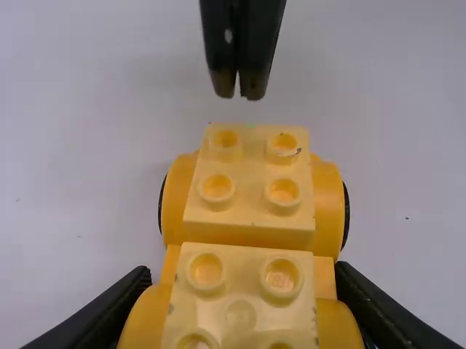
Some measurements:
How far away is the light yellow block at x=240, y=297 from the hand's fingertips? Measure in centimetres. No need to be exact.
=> About 3 centimetres.
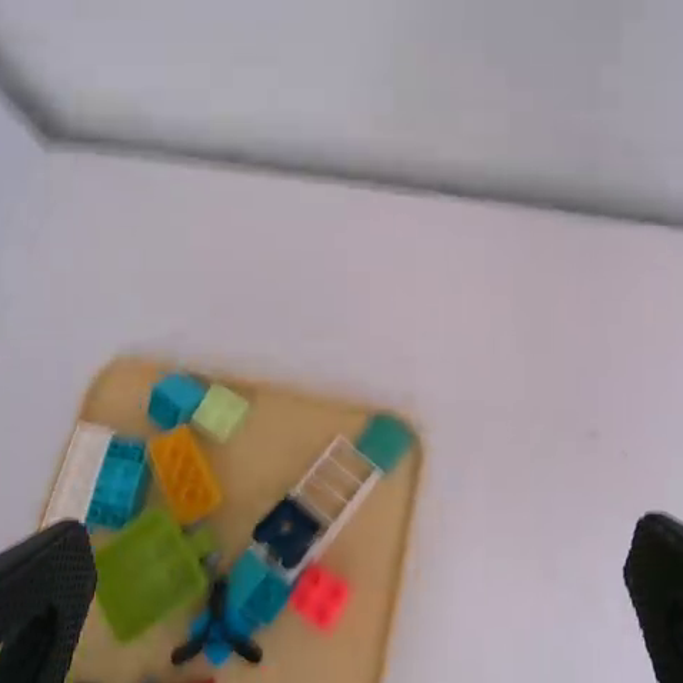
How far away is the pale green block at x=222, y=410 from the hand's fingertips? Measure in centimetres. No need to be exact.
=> About 33 centimetres.
